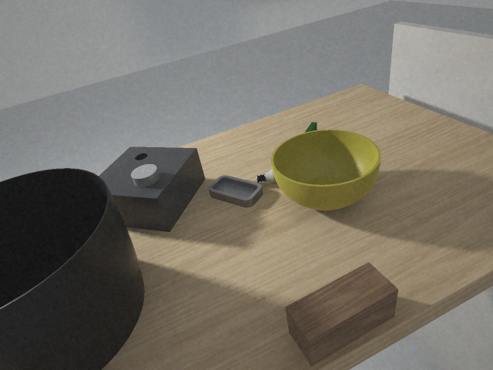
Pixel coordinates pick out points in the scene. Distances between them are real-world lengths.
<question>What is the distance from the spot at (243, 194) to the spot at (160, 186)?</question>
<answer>124 millimetres</answer>
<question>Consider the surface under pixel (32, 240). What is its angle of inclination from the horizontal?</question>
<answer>85 degrees</answer>
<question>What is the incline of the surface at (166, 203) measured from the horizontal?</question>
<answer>90 degrees</answer>
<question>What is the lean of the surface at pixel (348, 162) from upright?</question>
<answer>34 degrees</answer>
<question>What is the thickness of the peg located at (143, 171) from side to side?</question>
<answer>37 millimetres</answer>
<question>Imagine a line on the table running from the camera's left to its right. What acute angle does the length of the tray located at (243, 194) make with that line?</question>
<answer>33 degrees</answer>
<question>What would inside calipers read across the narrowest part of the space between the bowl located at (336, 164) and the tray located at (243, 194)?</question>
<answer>35 millimetres</answer>
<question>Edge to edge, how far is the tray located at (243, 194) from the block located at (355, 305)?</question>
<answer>199 millimetres</answer>
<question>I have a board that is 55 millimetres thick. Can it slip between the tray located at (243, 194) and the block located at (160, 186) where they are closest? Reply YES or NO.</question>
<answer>NO</answer>
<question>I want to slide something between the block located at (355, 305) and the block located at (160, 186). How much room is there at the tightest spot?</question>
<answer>228 millimetres</answer>
